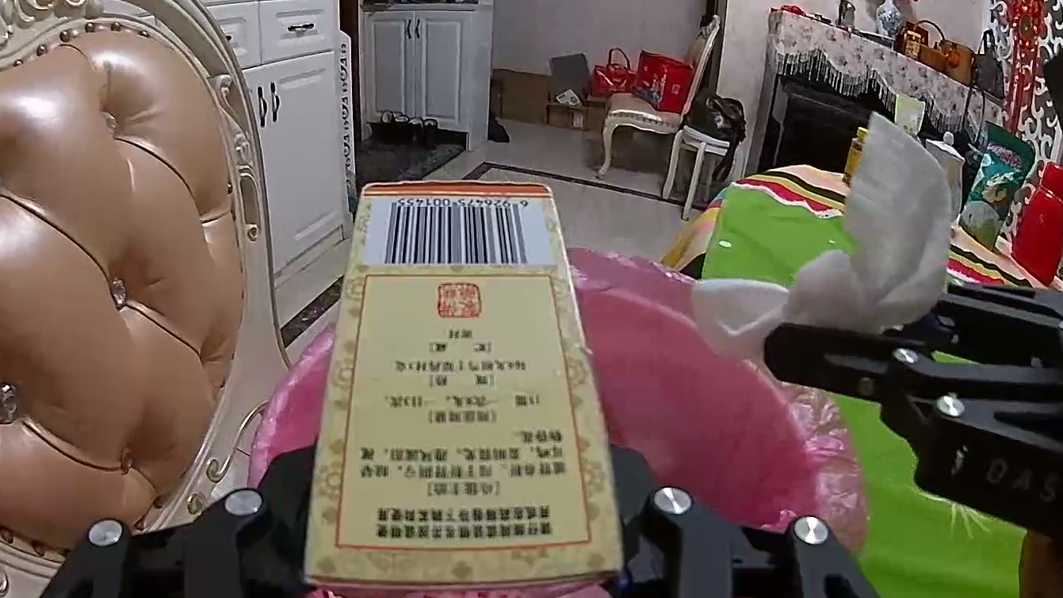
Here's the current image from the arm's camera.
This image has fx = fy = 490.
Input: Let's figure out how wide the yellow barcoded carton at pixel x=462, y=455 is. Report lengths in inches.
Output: 2.0 inches
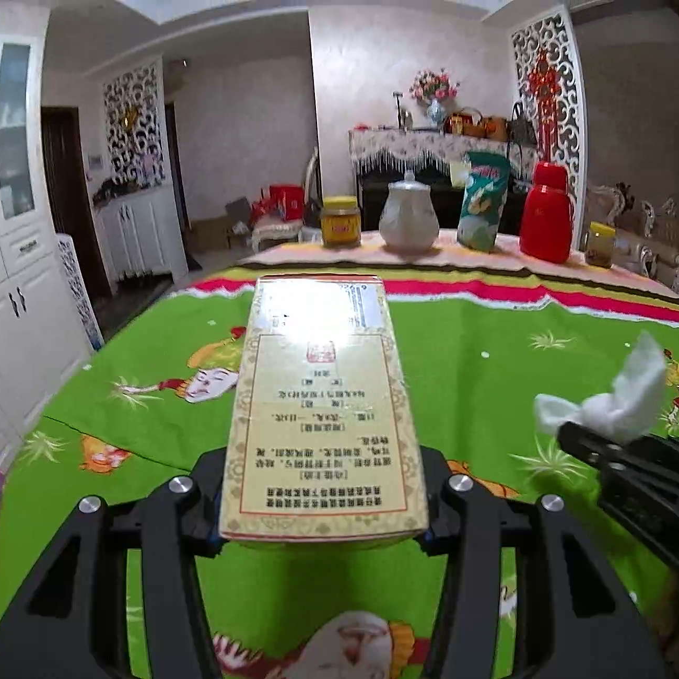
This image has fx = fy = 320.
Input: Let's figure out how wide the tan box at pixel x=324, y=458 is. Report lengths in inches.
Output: 2.0 inches
